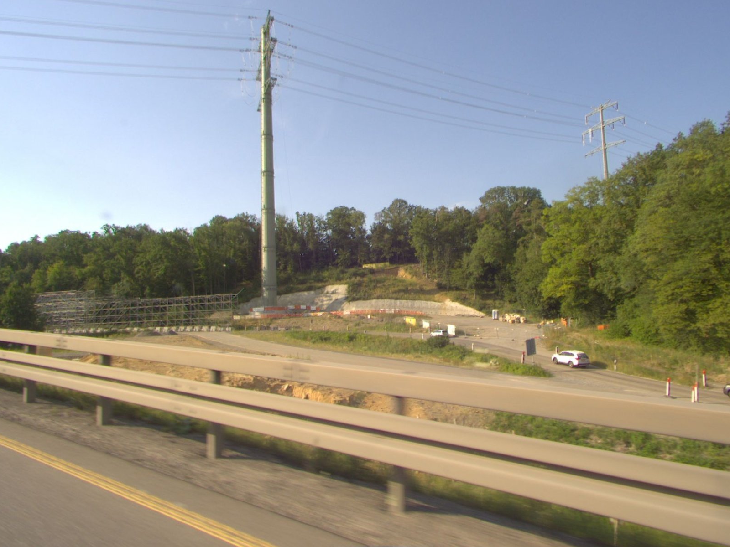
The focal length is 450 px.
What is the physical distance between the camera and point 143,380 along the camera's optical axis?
129 ft

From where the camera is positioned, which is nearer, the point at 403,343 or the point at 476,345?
the point at 476,345

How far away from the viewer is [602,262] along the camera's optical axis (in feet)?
218

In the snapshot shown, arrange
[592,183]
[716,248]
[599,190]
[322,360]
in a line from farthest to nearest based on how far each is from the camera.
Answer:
[592,183], [599,190], [322,360], [716,248]

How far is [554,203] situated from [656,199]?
25269mm

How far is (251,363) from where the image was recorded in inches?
1859

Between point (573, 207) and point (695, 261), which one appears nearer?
point (695, 261)

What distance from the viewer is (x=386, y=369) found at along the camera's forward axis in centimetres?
4828

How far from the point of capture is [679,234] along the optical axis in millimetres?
42743

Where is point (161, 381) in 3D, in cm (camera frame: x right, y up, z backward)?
(-1718, -886, -3850)

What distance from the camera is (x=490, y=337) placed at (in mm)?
78322

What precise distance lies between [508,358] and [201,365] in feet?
111

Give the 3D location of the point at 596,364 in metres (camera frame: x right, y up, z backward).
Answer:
(25.55, -9.74, -48.44)

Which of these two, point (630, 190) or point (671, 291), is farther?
point (630, 190)

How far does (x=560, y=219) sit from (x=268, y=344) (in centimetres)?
5231

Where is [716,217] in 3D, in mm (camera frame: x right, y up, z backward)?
(32361, 4979, -40063)

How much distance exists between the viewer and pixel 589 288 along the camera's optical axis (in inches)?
2971

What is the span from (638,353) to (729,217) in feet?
55.8

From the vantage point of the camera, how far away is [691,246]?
44741 mm

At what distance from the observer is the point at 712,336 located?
143ft

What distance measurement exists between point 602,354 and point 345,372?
30.0 metres

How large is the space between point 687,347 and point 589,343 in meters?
14.6

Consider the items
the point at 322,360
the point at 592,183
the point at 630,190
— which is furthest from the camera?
the point at 592,183
